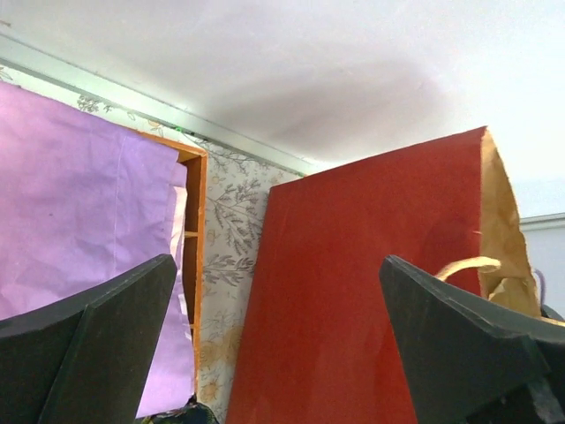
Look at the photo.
Input: If I drew a straight line from the point at (266, 161) to the point at (213, 140), how long would it be? (Unit: metres) Tell me briefly.
Output: That's roughly 0.083 meters.
Input: If I drew a straight line from the point at (134, 213) to the point at (534, 405), how long would it be? (Unit: metres) Tell me briefly.
Output: That's roughly 0.261 meters.
Input: If I drew a straight line from the point at (308, 262) to the point at (149, 251), how long would it be? (Unit: metres) Tell me briefly.
Output: That's roughly 0.143 meters.
